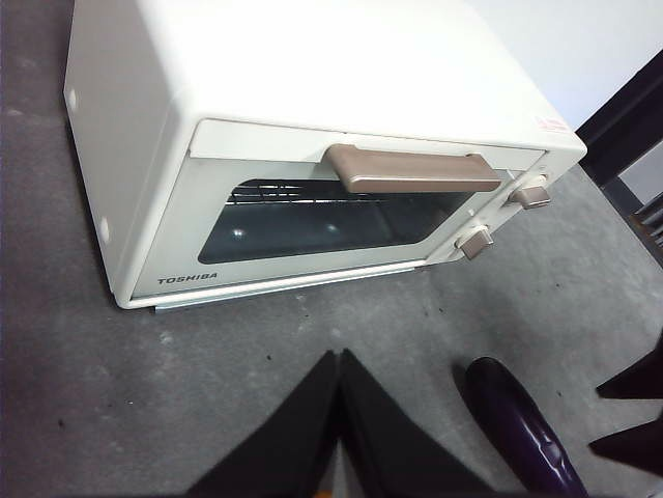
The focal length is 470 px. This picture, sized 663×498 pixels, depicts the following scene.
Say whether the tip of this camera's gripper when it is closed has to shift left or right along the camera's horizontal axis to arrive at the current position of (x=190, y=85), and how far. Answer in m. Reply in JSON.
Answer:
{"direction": "left", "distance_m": 0.065}

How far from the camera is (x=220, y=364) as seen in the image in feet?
1.17

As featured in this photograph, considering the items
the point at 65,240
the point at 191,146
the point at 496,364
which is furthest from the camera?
the point at 496,364

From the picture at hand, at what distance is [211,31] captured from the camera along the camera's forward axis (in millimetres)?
230

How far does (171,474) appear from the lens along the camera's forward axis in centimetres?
29.8

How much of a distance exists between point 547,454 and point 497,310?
189mm

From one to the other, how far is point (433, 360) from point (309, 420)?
1.316 feet

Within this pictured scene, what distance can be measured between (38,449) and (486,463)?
349 mm

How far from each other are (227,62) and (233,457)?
19.2cm

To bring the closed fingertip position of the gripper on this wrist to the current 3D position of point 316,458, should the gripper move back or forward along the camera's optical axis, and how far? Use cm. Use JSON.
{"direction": "back", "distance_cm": 3.7}

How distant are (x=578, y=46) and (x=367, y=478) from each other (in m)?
1.39

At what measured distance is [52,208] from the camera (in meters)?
0.36

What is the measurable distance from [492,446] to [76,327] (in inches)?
14.36

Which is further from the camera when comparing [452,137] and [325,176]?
[452,137]

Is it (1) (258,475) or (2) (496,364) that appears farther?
(2) (496,364)

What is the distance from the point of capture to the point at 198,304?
37.5cm

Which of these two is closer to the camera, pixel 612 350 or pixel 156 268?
pixel 156 268

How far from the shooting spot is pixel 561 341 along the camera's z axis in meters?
0.59

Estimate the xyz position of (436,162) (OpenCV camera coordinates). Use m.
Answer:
(0.061, -0.055, 0.296)

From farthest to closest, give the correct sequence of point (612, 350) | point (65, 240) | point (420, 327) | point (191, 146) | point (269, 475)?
1. point (612, 350)
2. point (420, 327)
3. point (65, 240)
4. point (191, 146)
5. point (269, 475)

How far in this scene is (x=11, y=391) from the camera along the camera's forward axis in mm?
282

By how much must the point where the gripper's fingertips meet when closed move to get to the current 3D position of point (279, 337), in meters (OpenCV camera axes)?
(-0.052, 0.044, 0.271)

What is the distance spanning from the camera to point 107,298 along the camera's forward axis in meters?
0.34

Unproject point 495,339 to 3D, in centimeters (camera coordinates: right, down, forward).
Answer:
(17.6, 10.2, 53.2)

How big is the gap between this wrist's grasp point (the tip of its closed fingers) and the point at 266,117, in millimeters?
135

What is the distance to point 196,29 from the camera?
22.5 cm

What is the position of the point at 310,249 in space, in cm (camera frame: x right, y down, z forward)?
(-2.3, 0.0, 36.9)
